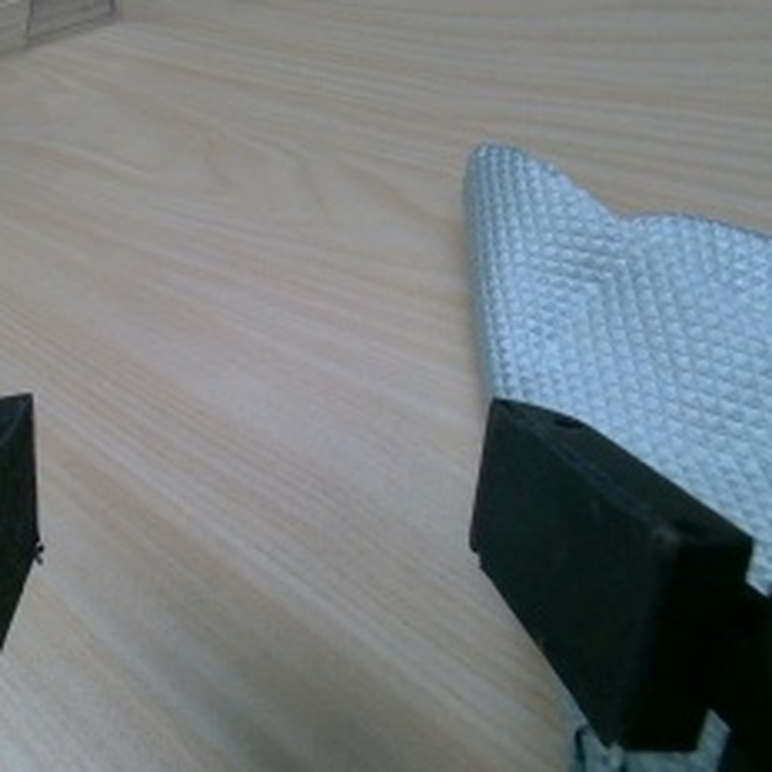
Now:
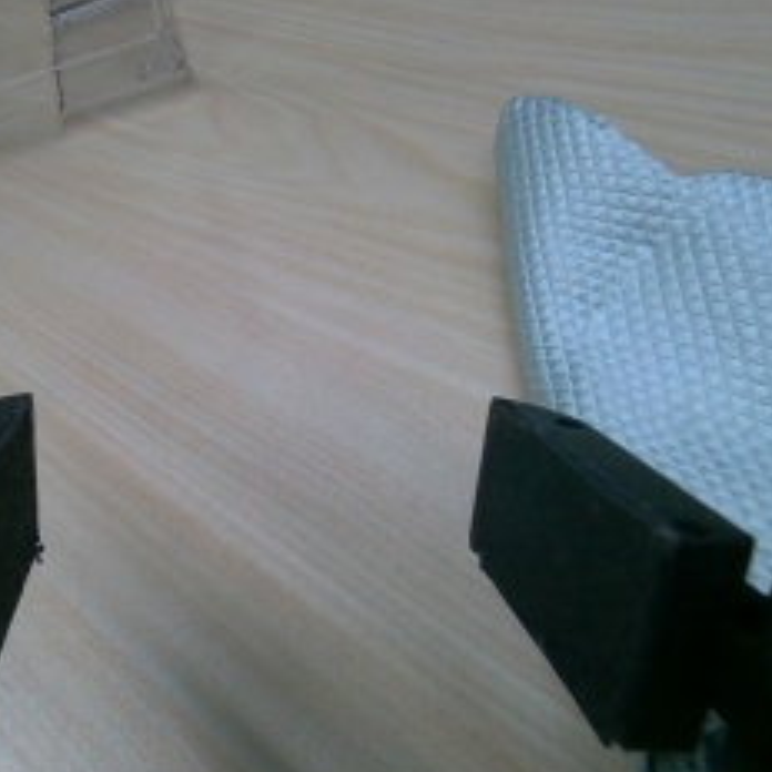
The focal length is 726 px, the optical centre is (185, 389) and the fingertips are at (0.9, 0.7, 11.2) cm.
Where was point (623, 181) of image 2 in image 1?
[573, 224]
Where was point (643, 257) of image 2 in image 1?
[591, 293]
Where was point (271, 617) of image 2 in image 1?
[253, 622]
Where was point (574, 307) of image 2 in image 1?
[529, 339]
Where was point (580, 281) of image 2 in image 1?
[535, 314]
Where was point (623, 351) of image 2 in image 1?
[572, 378]
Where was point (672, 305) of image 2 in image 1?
[616, 337]
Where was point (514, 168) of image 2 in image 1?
[478, 211]
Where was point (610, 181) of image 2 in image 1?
[561, 224]
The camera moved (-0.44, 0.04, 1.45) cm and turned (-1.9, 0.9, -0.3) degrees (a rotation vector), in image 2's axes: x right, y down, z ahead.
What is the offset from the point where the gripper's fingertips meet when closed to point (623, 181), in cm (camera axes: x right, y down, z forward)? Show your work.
In image 1: (573, 224)
Lens distortion: small
With the camera's turn undone = (573, 224) rotated by (1.9, -0.9, 0.3) degrees = (562, 202)
Shift in x = 562 - 623 = -61 px
Pixels from centre = 562 - 185 = 377 px
Depth = (focal length * move right - pixels from centre * move ahead) / shift = (726 * (-0.44) - 377 * 1.45) / (-61) = (-319.44 - 546.65) / (-61) = -866.09 / (-61) = 14.2 cm
Right of the camera = (x - centre x) * depth / focal length = (623 - 185) * 14.2 / 726 = 8.6 cm
Down from the camera = (y - centre y) * depth / focal length = (181 - 389) * 14.2 / 726 = -4.1 cm
Offset = (right, down, depth) - fingertips = (8.6, -4.1, 14.2) - (0.9, 0.7, 11.2) = (7.7, -4.8, 3.0) cm
Is that point where the fingertips would close? no
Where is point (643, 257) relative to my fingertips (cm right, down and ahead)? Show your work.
In image 1: (591, 293)
Lens distortion: small
With the camera's turn undone = (591, 293) rotated by (1.9, -0.9, 0.3) degrees = (579, 271)
Shift in x = 579 - 643 = -64 px
Pixels from centre = 579 - 185 = 394 px
Depth = (focal length * move right - pixels from centre * move ahead) / shift = (726 * (-0.44) - 394 * 1.45) / (-64) = (-319.44 - 571.3) / (-64) = -890.74 / (-64) = 13.9 cm
Right of the camera = (x - centre x) * depth / focal length = (643 - 185) * 13.9 / 726 = 8.8 cm
Down from the camera = (y - centre y) * depth / focal length = (257 - 389) * 13.9 / 726 = -2.5 cm
Offset = (right, down, depth) - fingertips = (8.8, -2.5, 13.9) - (0.9, 0.7, 11.2) = (7.9, -3.2, 2.7) cm
Is that point where the fingertips would close? no
